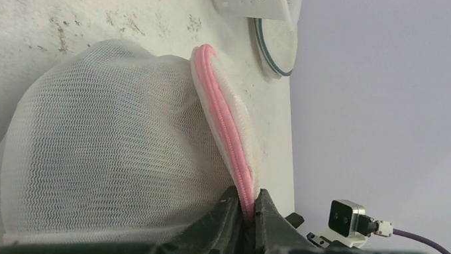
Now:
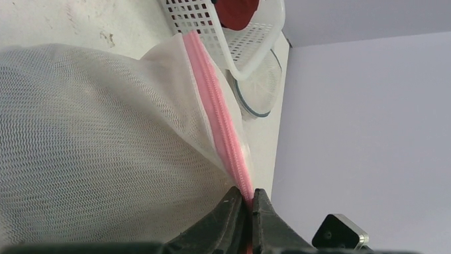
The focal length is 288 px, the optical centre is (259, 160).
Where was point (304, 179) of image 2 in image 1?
[322, 138]
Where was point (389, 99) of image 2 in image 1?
[398, 44]
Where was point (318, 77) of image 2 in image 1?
[320, 30]
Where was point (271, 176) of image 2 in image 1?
[289, 140]
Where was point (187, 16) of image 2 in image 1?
out of view
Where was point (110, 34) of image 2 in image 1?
out of view
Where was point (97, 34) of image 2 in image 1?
out of view
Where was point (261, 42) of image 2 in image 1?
out of view
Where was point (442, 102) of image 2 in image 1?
out of view
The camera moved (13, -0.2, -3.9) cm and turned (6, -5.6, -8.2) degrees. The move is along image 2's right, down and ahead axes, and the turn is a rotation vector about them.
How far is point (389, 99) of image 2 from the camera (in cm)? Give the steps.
Match in image 1: (398, 44)
Lens distortion: small
Corrected for the turn = (398, 44) rotated by (-6, 5.6, 8.2) degrees = (443, 95)
Shift in x = 443 - 389 = 54 px
Pixels from centre = 443 - 259 = 184 px
Depth = (focal length * move right - pixels from centre * move ahead) / shift = (288 * 13 - 184 * (-3.9)) / 54 = (3744 - (-717.6)) / 54 = 4461.6 / 54 = 82.6 cm
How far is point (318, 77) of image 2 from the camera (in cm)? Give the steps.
Match in image 1: (320, 30)
Lens distortion: small
Corrected for the turn = (320, 30) rotated by (-6, 5.6, 8.2) degrees = (363, 73)
Shift in x = 363 - 318 = 45 px
Pixels from centre = 363 - 259 = 104 px
Depth = (focal length * move right - pixels from centre * move ahead) / shift = (288 * 13 - 104 * (-3.9)) / 45 = (3744 - (-405.6)) / 45 = 4149.6 / 45 = 92.2 cm
